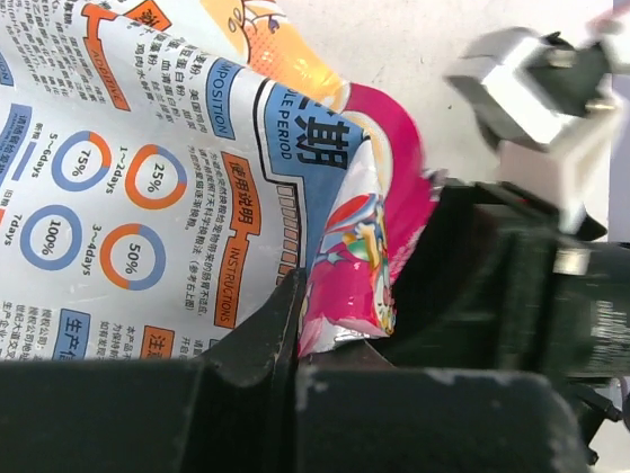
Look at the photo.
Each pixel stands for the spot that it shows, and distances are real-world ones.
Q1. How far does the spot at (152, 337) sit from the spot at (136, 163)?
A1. 7.2 cm.

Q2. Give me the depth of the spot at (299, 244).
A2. 16.5 cm.

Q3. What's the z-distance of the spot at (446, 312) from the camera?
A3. 15.5 cm.

